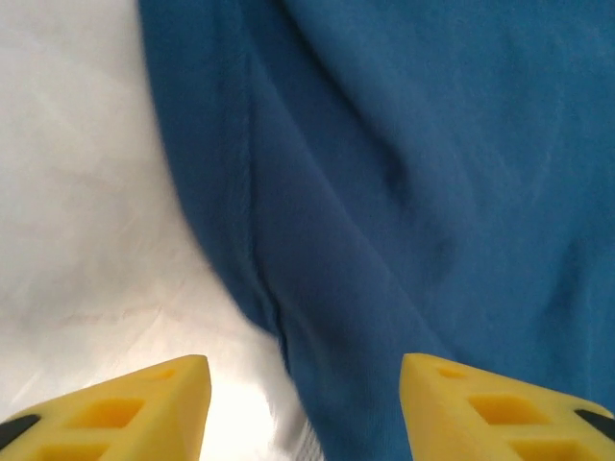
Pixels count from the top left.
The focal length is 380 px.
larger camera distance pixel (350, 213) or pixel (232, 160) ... pixel (350, 213)
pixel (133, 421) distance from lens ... 0.062 m
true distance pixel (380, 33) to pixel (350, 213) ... 0.066 m
